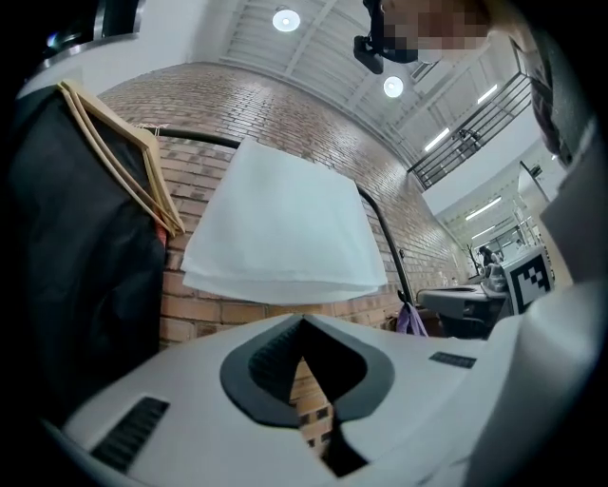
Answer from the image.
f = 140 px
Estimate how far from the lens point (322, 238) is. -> 29.3 centimeters
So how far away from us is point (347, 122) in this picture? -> 234.1 centimeters
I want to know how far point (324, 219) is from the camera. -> 31.9 centimeters
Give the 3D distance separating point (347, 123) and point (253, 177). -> 304.3 centimeters
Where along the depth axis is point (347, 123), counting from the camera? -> 224.9 centimeters
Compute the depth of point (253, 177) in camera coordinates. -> 27.5 centimeters
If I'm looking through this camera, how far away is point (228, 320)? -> 31.6 centimeters
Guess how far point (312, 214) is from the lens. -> 30.7 centimeters
